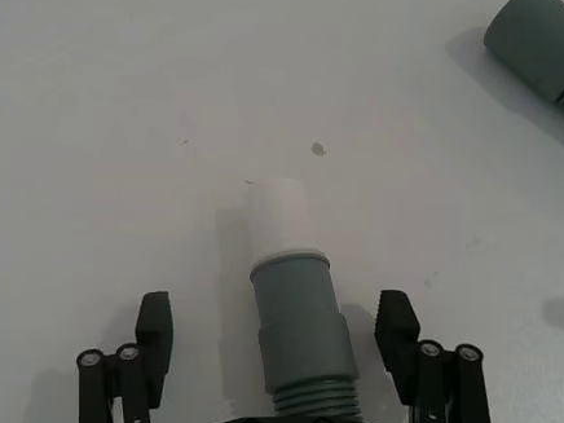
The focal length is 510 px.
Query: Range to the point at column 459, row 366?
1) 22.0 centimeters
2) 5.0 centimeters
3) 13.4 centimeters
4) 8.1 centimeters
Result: 3
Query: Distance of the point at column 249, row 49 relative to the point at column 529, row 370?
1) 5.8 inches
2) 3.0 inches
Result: 1
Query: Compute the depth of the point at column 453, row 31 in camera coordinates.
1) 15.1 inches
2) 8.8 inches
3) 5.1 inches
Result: 2
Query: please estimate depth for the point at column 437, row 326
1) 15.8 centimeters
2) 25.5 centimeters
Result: 1
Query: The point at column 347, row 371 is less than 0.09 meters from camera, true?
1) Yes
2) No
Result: 2
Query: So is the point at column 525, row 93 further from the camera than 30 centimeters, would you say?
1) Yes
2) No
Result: 2
